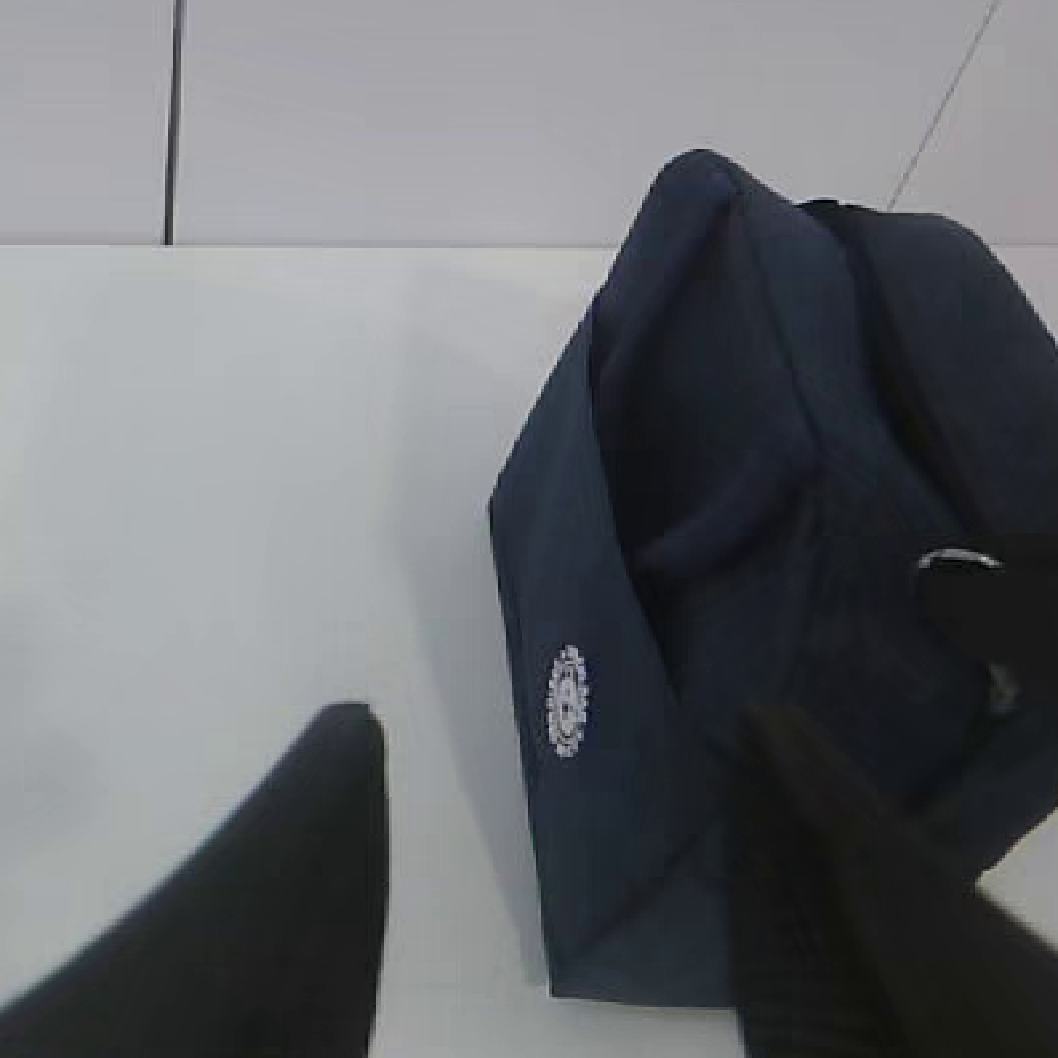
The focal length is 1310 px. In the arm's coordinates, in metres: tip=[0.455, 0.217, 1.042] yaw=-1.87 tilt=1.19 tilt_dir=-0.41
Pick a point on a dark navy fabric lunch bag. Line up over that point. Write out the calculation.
Dark navy fabric lunch bag: pixel (750, 523)
Where the gripper would land: below the image
Gap right in the image ≈ 0.084 m
Gap up in the image ≈ 0.158 m
Image right, in the arm's axes = (cos(yaw), sin(yaw)) = (cos(-1.87), sin(-1.87)) = (-0.295, -0.956)
Image up, in the arm's axes = (-sin(yaw), cos(yaw)) = (0.956, -0.295)
Move = gap right × image right + gap up × image up = 0.084 × (-0.295, -0.956) + 0.158 × (0.956, -0.295) = (0.126, -0.127) m
New position = tip + move = (0.455, 0.217) + (0.126, -0.127) = (0.581, 0.090) m
Length of the move = √(0.126² + (-0.127)²) = 0.179 m
Lined up before moving (within 0.02 m)? 0.179 ≥ 0.02, so no
